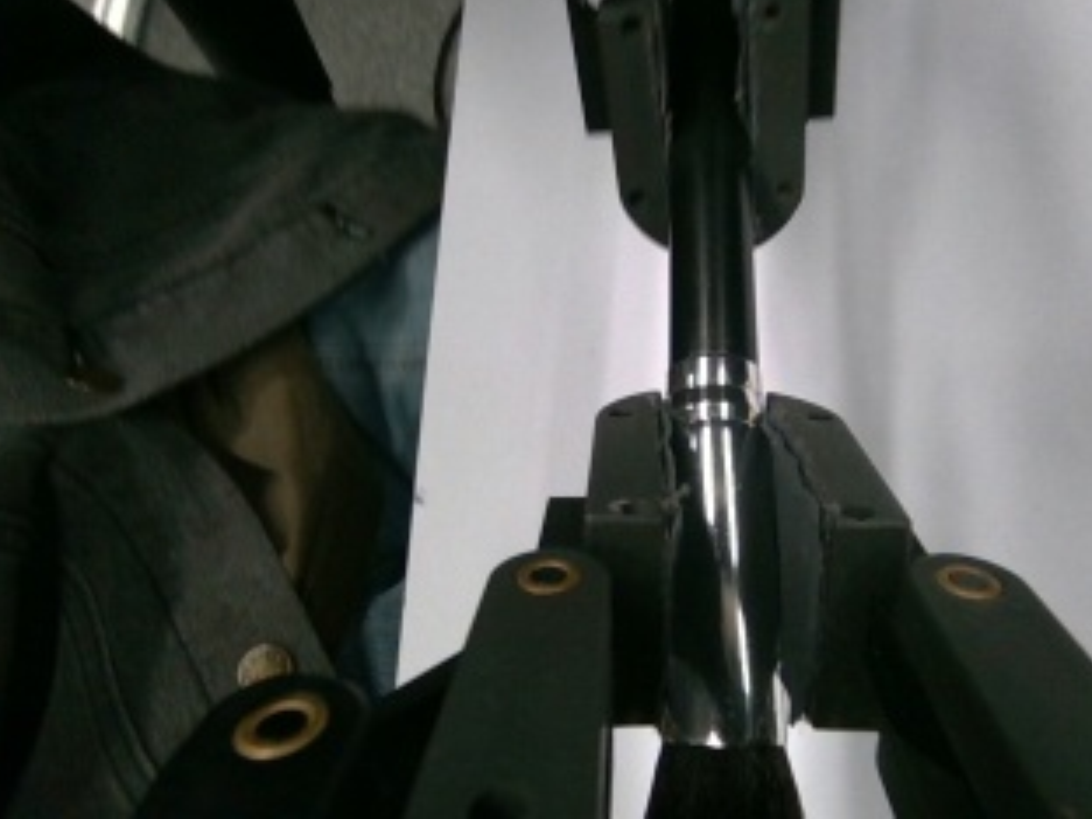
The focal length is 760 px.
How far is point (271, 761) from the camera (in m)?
0.05
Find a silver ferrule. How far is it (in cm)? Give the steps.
Pixel: (726, 705)
Edge pixels: (726, 358), (726, 743)
Size in the image = 743 - 358 = 385 px
Real size ≈ 4.3 cm
Depth = focal length × real size / size in the image = 760 × 4.3 / 385 = 8.5 cm
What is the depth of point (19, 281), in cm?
23.2
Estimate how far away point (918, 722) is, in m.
0.06
